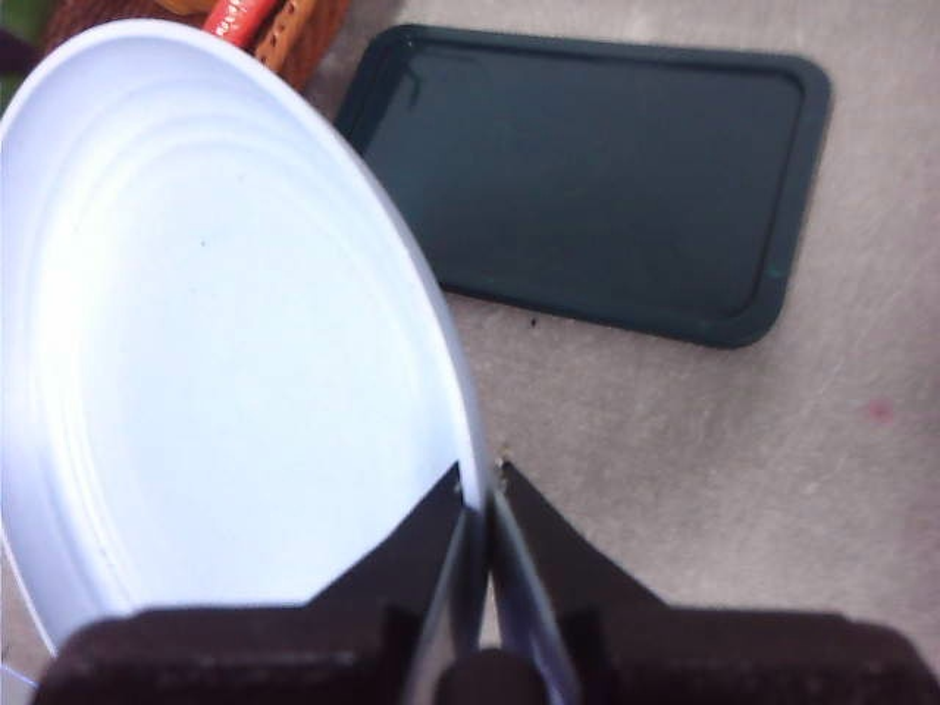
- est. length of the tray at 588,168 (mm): 276
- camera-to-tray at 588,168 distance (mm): 360
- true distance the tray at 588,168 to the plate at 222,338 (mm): 243
